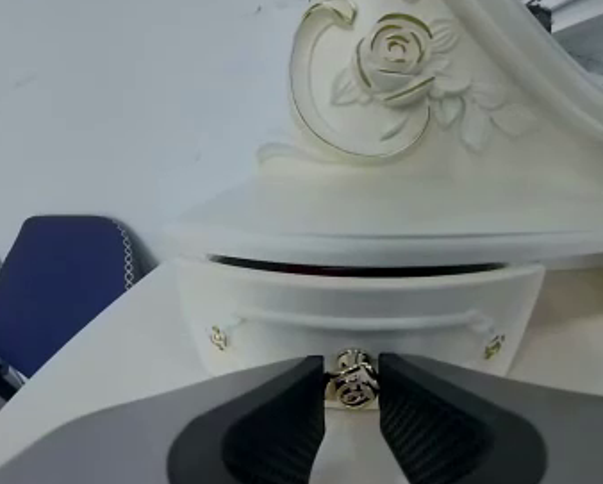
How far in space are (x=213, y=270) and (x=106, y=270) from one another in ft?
0.90

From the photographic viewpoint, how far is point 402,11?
0.15 meters

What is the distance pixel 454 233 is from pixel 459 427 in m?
0.07

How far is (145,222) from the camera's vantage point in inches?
12.57

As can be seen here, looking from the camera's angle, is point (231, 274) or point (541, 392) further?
point (231, 274)

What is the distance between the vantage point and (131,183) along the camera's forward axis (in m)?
0.30

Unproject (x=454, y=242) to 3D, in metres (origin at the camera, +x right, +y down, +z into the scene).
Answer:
(0.058, 0.000, 0.093)

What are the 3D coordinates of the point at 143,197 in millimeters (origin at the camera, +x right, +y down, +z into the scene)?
(-190, -51, 306)

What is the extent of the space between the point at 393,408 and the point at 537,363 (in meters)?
0.12

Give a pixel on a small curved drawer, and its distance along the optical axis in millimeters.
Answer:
[370, 304], 98 millimeters

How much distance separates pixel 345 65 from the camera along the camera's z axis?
0.17m

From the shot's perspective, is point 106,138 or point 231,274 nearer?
point 231,274

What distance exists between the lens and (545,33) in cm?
12.4

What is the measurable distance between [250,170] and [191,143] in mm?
72

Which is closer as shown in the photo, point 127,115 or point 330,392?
point 330,392

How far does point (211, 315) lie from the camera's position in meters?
0.12

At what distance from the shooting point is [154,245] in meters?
0.33

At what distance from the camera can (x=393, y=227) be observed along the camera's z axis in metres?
0.10
